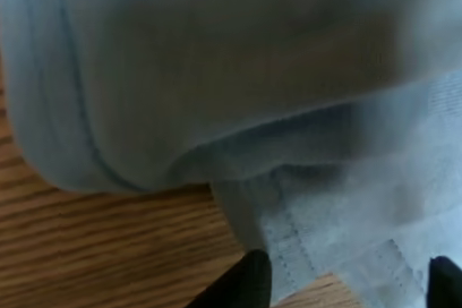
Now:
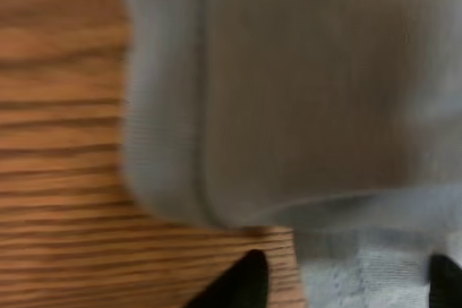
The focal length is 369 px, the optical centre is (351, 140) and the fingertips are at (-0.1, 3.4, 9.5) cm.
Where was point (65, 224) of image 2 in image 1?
out of view
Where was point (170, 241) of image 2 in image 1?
[109, 222]
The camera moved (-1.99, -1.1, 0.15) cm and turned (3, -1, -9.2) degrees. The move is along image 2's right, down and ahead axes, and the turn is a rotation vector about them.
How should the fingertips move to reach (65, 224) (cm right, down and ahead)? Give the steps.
Match in image 1: out of view, so can't triangulate
Depth by eye ≈ 10.0 cm
Right of the camera ≈ -7.9 cm
Down from the camera ≈ 2.3 cm
From the fingertips = (right, down, depth) - fingertips = (-7.9, 2.3, 10.0) - (-0.1, 3.4, 9.5) = (-7.8, -1.1, 0.5) cm
Between the fingers? no
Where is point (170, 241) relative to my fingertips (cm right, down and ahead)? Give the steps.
Match in image 1: (109, 222)
Lens distortion: small
Corrected for the turn = (109, 222) rotated by (-3, 1, 9.2) degrees = (104, 202)
Disparity in x = 104 - 170 = -66 px
Pixels from centre = 104 - 351 = -247 px
Depth = (focal length × move right - pixels from centre × move ahead) / disparity = (369 × (-1.99) - (-247) × 0.15) / (-66) = (-734.31 - (-37.05)) / (-66) = -697.26 / (-66) = 10.6 cm
Right of the camera = (x - centre x) × depth / focal length = (170 - 351) × 10.6 / 369 = -5.2 cm
Down from the camera = (y - centre y) × depth / focal length = (241 - 140) × 10.6 / 369 = 2.9 cm
From the fingertips = (right, down, depth) - fingertips = (-5.2, 2.9, 10.6) - (-0.1, 3.4, 9.5) = (-5.1, -0.5, 1.1) cm
Between the fingers? no
